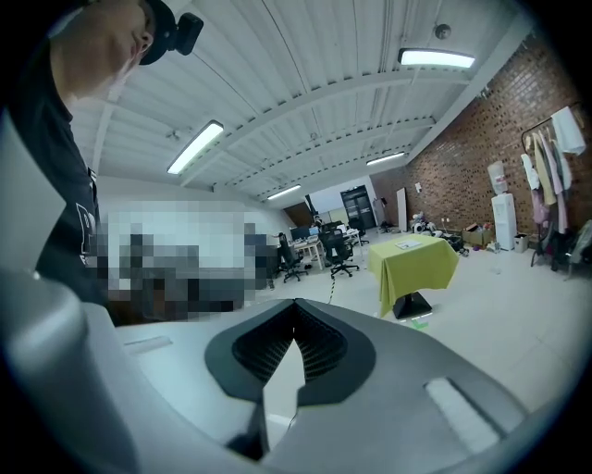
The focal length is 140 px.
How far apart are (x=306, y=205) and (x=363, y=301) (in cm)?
453.6

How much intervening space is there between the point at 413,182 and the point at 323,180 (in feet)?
10.810

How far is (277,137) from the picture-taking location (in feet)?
7.634

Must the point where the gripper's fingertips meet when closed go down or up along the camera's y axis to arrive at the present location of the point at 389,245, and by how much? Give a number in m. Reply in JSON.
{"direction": "down", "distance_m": 0.094}

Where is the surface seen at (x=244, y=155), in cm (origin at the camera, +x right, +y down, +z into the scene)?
(-108.0, -157.3, 260.1)

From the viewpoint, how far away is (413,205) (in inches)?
174.03

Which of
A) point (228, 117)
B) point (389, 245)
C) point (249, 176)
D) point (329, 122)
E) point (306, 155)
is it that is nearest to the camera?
point (389, 245)

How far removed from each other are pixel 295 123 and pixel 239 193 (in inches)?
107.33

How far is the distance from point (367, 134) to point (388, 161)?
7.706ft

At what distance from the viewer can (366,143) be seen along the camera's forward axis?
3.190 meters

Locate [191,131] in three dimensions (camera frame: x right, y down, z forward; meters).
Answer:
(-1.537, -1.467, 1.506)

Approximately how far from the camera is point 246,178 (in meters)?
3.602

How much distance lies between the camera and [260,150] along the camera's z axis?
258.3 cm

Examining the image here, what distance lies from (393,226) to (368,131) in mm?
5749

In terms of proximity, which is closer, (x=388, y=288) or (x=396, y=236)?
(x=388, y=288)

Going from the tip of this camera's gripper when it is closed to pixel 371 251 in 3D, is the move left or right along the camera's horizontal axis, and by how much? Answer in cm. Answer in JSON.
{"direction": "right", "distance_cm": 85.5}

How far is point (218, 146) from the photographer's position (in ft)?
6.452

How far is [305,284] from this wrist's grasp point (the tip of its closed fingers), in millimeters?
3030

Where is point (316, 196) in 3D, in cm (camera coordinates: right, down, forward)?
(89.9, -159.4, 618.4)

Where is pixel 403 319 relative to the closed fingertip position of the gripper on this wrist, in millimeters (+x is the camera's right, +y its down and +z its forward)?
(1099, 845, 982)

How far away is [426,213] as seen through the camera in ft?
11.877

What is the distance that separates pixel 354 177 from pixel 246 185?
12.077 feet

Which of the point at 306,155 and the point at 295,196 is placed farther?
the point at 295,196

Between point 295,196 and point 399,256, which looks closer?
point 399,256

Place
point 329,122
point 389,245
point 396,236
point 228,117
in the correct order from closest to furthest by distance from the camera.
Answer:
point 389,245 → point 228,117 → point 329,122 → point 396,236

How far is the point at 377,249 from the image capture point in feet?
4.417

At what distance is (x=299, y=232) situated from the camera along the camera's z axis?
14.539ft
